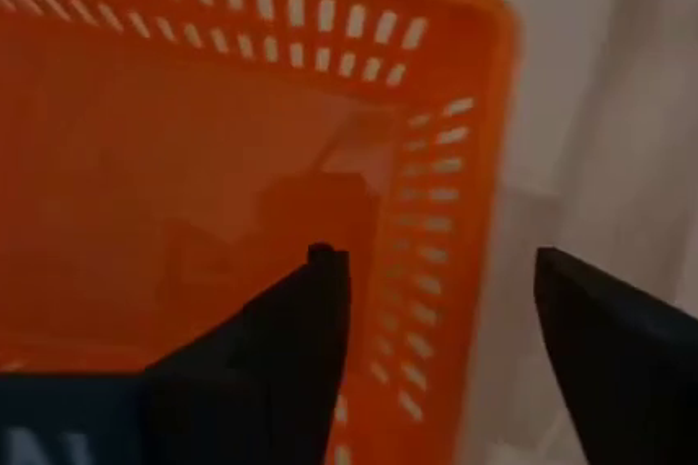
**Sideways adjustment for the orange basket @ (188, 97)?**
left 74 millimeters

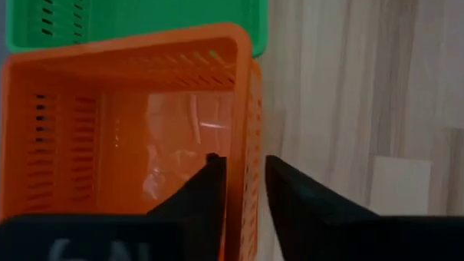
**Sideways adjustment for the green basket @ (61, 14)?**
left 131 millimeters

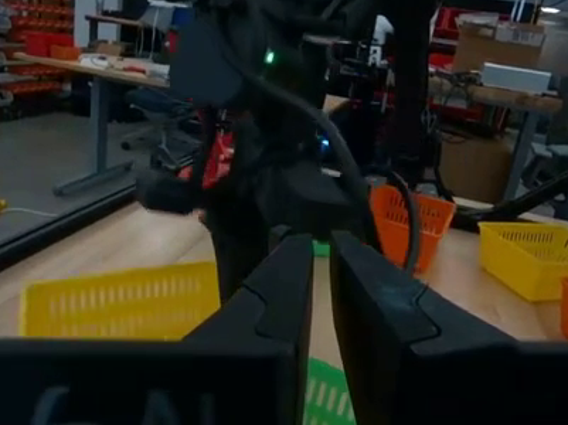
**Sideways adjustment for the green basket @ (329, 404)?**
right 16 millimeters

